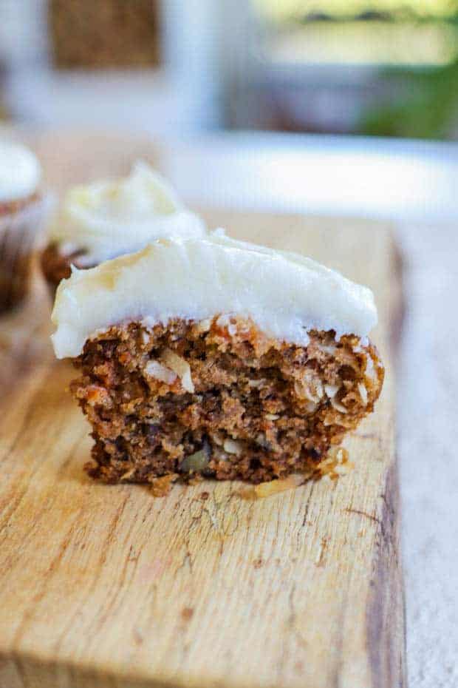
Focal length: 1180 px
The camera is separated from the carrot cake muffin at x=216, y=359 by 260 millimeters.
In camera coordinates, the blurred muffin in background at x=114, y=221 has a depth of 321 millimeters.
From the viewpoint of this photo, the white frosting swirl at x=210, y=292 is 252 millimeters away.
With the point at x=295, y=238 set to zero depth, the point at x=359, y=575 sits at -163 millimeters.
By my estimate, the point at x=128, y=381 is 263 millimeters from the camera.
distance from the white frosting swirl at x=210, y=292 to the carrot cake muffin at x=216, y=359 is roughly 16 millimeters
